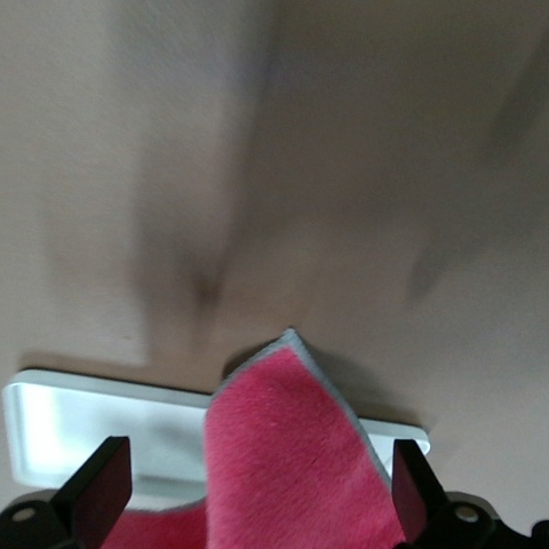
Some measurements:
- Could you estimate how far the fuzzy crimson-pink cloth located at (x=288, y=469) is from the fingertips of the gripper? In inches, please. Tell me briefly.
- Something like 1.5 inches.
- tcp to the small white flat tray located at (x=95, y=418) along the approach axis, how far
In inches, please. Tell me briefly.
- About 3.3 inches, forward only.
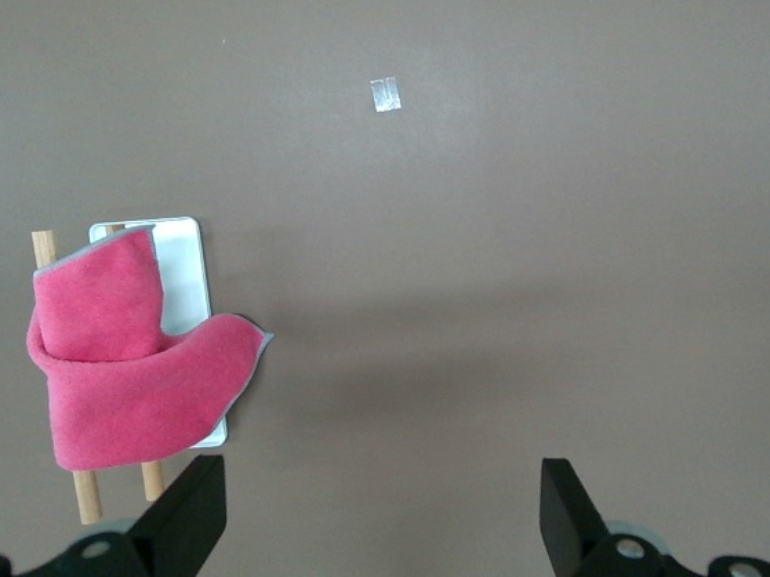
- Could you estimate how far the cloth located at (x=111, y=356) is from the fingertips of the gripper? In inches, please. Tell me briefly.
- Something like 14.3 inches.
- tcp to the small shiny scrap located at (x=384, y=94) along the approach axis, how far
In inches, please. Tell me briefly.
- About 14.9 inches, forward only.
